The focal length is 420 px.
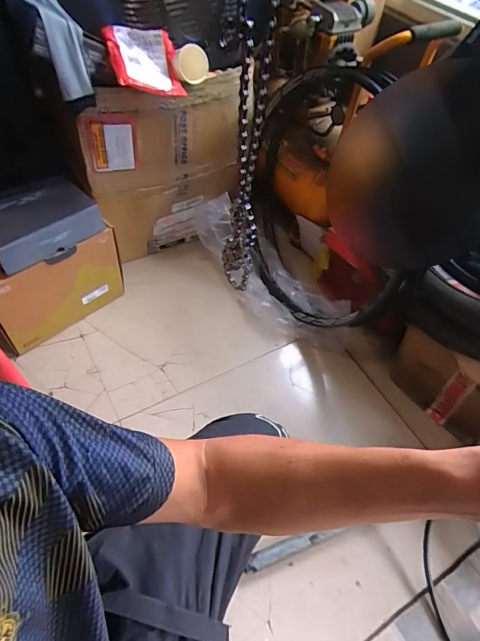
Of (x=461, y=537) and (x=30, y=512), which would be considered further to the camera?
(x=461, y=537)

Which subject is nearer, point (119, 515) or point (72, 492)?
point (72, 492)

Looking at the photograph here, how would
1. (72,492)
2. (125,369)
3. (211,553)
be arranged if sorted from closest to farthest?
(72,492), (211,553), (125,369)

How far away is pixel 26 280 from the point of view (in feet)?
2.904

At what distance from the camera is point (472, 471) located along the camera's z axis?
0.261 meters

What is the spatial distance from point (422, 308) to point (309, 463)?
0.638 metres

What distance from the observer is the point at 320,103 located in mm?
1114

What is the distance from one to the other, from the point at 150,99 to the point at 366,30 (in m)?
0.637

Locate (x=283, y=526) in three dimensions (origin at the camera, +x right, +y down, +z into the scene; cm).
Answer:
(3.7, 17.3, 35.2)

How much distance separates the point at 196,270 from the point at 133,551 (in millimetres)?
886

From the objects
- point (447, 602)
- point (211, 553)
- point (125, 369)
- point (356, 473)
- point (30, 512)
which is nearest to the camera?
point (30, 512)

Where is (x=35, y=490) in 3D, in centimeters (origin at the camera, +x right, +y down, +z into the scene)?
(-12.4, 10.3, 25.4)

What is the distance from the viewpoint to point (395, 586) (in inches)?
31.76

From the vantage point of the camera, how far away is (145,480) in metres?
0.322

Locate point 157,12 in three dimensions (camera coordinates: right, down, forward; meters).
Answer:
(-0.162, -0.609, 0.830)

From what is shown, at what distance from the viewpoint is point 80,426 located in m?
0.312

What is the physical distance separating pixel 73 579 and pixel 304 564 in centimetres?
65.0

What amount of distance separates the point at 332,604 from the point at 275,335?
609 millimetres

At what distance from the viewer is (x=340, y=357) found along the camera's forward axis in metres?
1.126

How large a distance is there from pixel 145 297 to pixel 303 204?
1.700 feet

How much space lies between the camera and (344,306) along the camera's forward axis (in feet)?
3.464

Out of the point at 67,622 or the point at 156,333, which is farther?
the point at 156,333

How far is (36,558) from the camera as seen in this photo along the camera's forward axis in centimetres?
26.1
